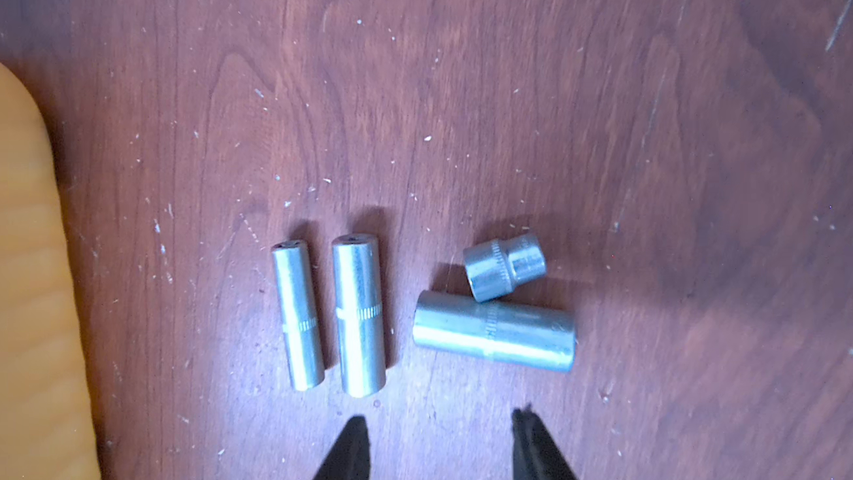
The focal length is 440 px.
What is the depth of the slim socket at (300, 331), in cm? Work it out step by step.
Real span ≈ 4.8 cm
Opposite edges: (288, 240), (309, 389)
Apparent span = √((309 − 288)² + (389 − 240)²) = 150 px
Distance = focal length × real span / apparent span = 440 × 4.8 / 150 = 14.1 cm
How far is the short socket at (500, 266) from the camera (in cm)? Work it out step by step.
Real span ≈ 2.2 cm
Opposite edges: (468, 277), (542, 254)
Apparent span = √((542 − 468)² + (277 − 254)²) = 77 px
Distance = focal length × real span / apparent span = 440 × 2.2 / 77 = 12.6 cm
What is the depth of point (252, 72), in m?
0.151
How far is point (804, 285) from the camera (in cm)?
12.3
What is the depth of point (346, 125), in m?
0.146
